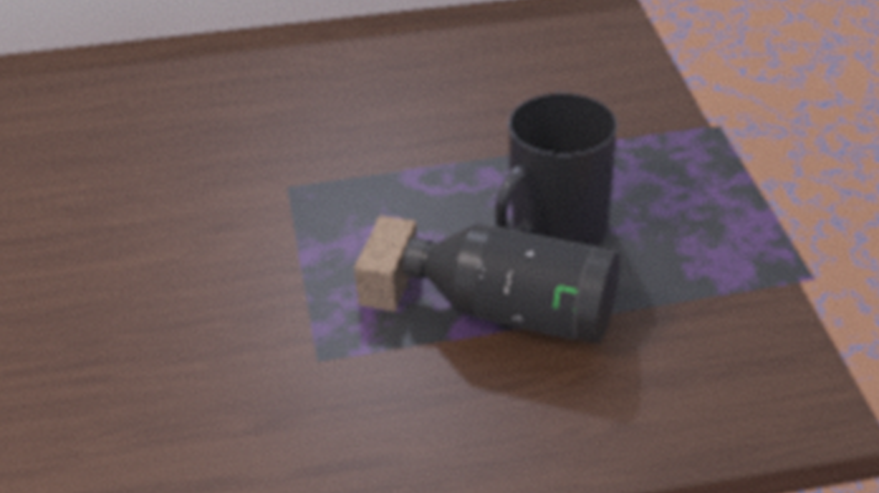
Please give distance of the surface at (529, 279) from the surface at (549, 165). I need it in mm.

approximately 100 mm

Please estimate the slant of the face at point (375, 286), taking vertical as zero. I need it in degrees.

approximately 0°

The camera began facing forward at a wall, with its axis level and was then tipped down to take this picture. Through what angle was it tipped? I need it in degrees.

approximately 40°

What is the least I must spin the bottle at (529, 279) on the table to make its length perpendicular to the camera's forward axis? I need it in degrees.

approximately 20°

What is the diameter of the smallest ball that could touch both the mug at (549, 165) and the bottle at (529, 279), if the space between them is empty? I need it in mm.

approximately 6 mm

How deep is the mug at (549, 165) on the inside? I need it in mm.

approximately 97 mm

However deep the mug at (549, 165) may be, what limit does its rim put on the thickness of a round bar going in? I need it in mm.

approximately 81 mm

